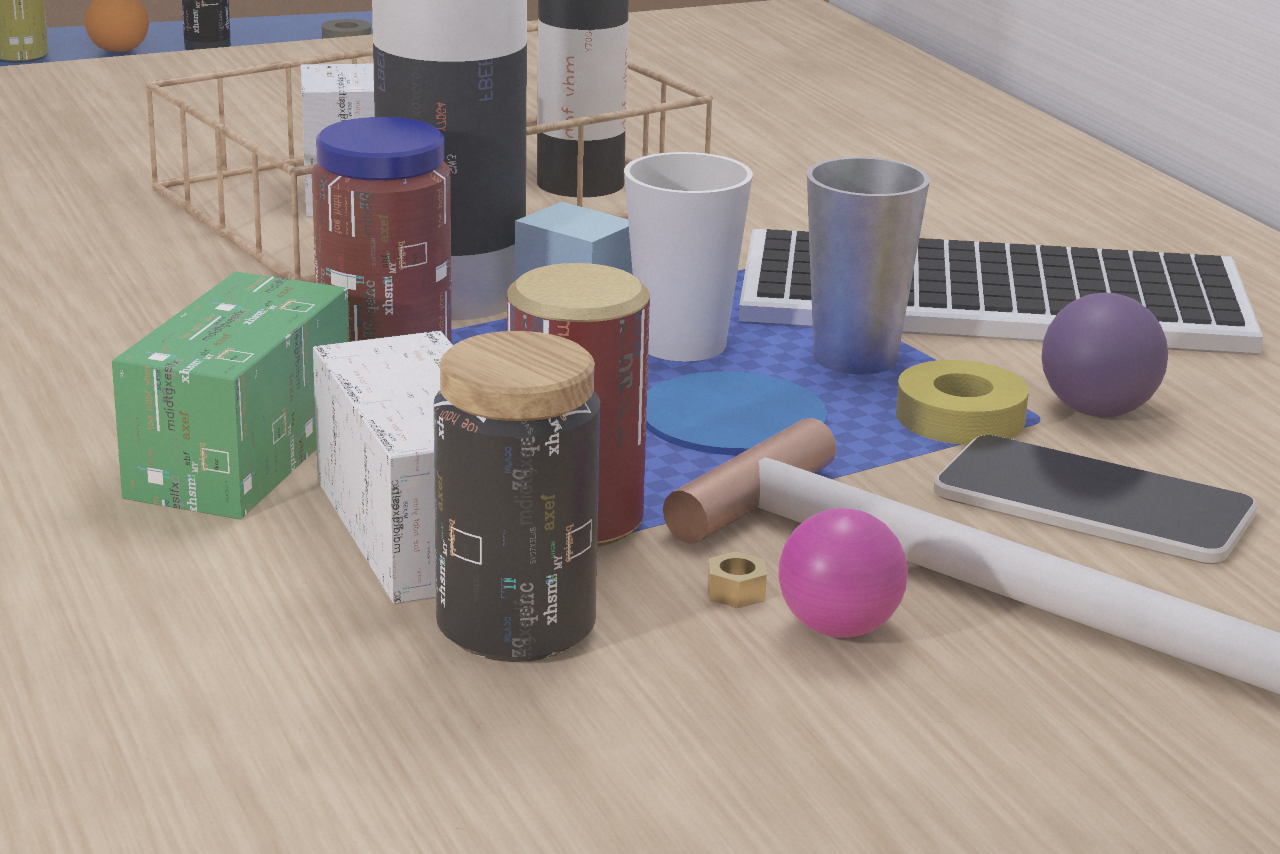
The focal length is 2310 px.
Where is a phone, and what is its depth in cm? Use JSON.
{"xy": [1098, 498], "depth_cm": 113.6}
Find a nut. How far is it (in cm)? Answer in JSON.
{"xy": [737, 579], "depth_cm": 103.9}
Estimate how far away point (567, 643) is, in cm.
99.4
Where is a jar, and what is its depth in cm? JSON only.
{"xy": [516, 495], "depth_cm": 95.5}
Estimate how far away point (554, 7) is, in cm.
150.6
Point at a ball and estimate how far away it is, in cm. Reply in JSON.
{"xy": [843, 572], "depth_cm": 98.8}
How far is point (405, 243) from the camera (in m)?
1.220
